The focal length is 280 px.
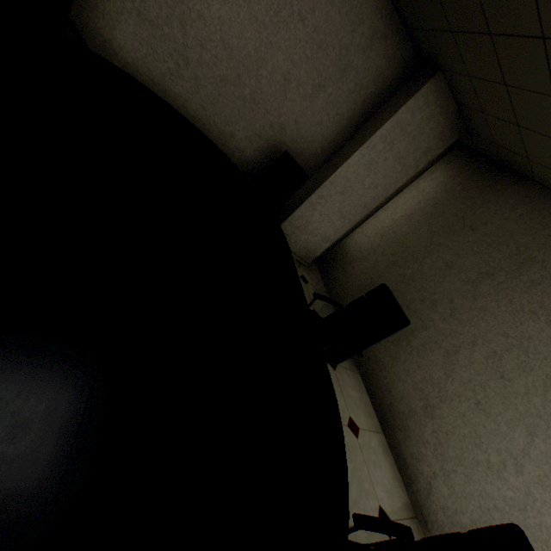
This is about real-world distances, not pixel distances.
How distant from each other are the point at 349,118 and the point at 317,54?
0.88 metres

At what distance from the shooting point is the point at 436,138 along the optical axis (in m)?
3.75

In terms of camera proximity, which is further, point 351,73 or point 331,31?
point 351,73

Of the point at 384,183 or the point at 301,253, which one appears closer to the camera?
the point at 384,183

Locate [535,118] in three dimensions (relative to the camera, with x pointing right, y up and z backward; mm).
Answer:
(2330, 1406, -2465)

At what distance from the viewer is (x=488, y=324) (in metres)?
2.98

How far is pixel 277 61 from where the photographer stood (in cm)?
324

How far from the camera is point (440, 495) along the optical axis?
8.73 ft

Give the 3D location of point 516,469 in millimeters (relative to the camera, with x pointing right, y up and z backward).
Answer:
(2080, -1678, -2381)

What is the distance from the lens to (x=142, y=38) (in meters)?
2.92

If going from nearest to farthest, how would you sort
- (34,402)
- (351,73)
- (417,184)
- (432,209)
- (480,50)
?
(34,402) < (480,50) < (351,73) < (432,209) < (417,184)

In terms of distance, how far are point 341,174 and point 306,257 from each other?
1530 mm

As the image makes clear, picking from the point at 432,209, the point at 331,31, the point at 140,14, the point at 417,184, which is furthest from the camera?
the point at 417,184

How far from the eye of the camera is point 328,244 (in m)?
4.74

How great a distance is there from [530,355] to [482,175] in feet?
8.03

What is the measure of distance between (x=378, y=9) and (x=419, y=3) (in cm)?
59

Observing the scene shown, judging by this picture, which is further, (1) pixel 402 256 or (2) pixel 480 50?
(1) pixel 402 256

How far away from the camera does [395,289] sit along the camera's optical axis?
3.96 metres

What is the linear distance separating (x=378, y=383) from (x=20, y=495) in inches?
144

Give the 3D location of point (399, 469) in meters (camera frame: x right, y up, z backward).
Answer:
(1.34, -2.10, -2.98)

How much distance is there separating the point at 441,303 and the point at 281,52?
3.54 metres

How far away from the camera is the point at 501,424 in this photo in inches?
101

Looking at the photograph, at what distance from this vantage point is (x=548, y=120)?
7.70 ft
